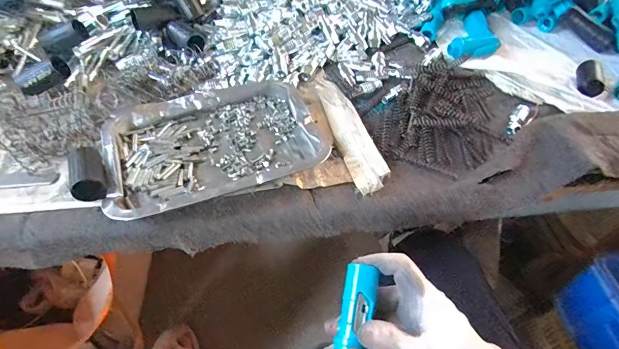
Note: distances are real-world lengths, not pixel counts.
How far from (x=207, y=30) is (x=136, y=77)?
0.158 metres

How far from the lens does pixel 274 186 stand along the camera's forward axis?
42.5 centimetres

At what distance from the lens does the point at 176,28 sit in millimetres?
575

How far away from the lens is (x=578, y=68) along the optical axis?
63.1 centimetres

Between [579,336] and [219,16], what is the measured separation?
89.3 cm

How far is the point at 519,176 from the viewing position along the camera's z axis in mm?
442

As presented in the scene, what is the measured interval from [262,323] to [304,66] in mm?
743

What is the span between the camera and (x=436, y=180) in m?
0.442

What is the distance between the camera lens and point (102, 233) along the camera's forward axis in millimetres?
390

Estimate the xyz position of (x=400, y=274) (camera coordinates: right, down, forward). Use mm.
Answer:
(79, 86, 311)

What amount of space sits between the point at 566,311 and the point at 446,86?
516 mm

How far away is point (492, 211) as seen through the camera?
443 mm

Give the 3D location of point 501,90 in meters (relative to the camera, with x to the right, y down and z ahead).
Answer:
(0.306, -0.134, 0.576)

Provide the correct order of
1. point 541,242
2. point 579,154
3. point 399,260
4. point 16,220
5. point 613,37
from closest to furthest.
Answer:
point 399,260 < point 16,220 < point 579,154 < point 613,37 < point 541,242

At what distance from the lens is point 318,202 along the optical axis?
0.421 metres

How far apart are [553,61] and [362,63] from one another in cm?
37.1

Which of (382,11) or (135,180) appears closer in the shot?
(135,180)

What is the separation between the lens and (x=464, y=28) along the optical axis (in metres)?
0.723

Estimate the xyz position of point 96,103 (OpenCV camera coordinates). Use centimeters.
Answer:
(-27.8, -9.2, 47.1)

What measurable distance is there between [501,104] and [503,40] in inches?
9.27

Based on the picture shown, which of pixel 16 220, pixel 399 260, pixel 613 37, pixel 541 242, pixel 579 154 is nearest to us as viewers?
pixel 399 260

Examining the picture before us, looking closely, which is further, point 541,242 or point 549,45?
point 541,242

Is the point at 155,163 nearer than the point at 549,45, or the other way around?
the point at 155,163
